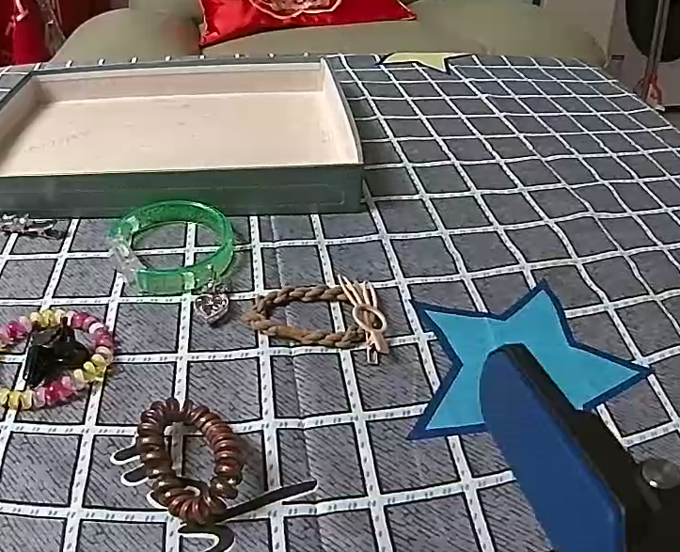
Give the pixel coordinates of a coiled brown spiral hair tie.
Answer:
[191,457]

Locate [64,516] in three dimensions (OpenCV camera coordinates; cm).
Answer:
(-10.2, 9.9, 19.6)

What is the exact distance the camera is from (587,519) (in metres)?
0.07

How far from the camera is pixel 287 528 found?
207 millimetres

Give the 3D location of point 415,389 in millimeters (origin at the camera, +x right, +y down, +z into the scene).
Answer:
(36, 53, 266)

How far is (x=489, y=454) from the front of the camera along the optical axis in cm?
23.9

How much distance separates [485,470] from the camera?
0.23m

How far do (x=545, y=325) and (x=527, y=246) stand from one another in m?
0.07

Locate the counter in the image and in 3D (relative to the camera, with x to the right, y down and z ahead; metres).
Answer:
(532,203), at (0.139, -0.047, 0.397)

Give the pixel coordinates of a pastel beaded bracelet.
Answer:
[53,358]

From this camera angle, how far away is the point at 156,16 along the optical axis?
98.5 centimetres

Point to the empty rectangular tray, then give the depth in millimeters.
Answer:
(156, 194), 346 millimeters

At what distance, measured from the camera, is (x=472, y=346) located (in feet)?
0.94

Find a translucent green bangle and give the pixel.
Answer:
(172,245)

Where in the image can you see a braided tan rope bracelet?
(318,316)

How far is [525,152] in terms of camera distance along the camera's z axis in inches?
17.86

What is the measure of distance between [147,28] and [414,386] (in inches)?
34.71

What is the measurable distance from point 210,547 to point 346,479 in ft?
0.20

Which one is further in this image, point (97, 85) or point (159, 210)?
point (97, 85)

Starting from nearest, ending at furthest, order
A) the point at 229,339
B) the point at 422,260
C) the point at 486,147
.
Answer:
the point at 229,339 < the point at 422,260 < the point at 486,147

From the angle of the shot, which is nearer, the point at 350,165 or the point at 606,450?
the point at 606,450

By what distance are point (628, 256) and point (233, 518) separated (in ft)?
0.94

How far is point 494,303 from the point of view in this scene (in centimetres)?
31.4
